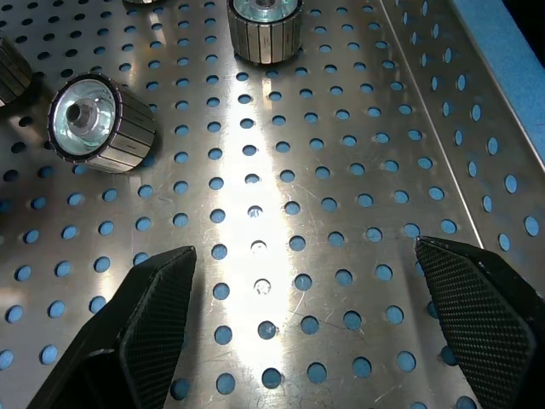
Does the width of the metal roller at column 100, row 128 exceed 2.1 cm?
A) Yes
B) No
A
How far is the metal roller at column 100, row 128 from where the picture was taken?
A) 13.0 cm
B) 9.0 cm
A
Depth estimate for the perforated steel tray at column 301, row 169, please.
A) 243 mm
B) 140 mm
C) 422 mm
B
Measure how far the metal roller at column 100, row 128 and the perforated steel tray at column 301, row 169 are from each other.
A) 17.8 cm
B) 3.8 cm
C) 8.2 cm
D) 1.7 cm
C
